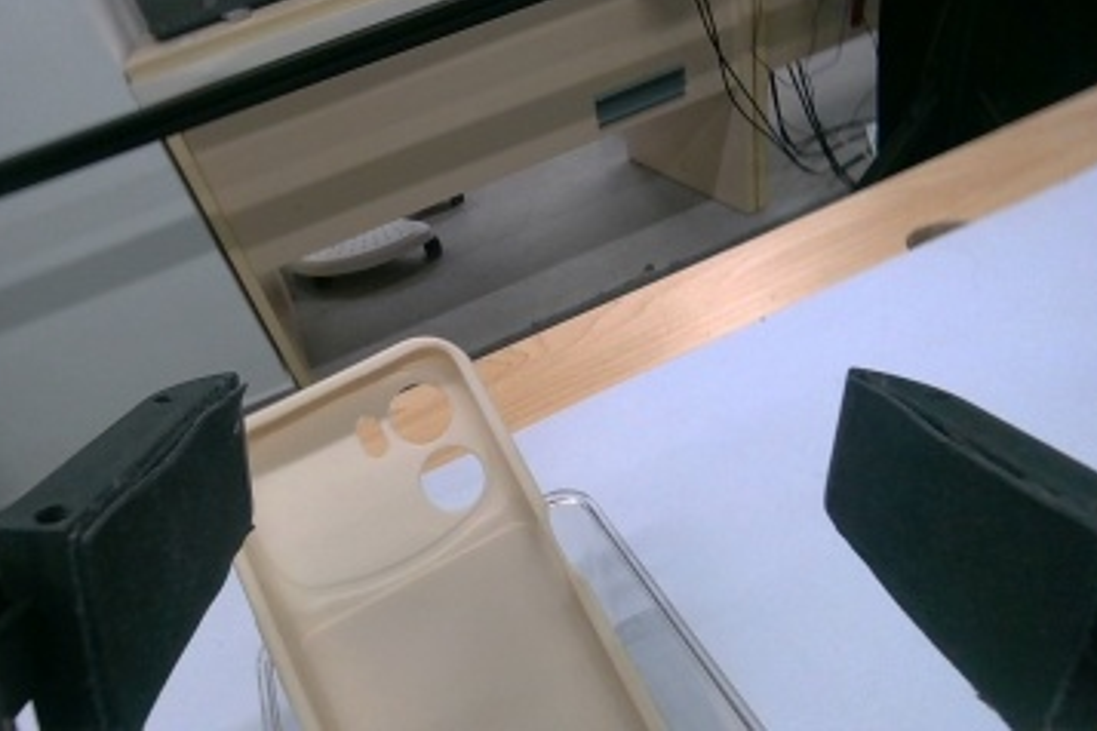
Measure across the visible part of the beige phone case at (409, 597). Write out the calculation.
Actual size ≈ 8.0 cm
Edge pixels: (278, 669), (548, 523)
Size in the image = sqrt((548 - 278)^2 + (669 - 523)^2) = 307 px
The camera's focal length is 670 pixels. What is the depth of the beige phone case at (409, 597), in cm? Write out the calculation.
Distance = focal length * actual size / size in the image = 670 * 8.0 / 307 = 17.5 cm
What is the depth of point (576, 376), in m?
0.387
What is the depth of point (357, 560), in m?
0.187
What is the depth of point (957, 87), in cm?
122.0
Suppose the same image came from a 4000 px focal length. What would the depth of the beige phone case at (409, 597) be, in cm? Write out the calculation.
Distance = focal length * actual size / size in the image = 4000 * 8.0 / 307 = 104.2 cm
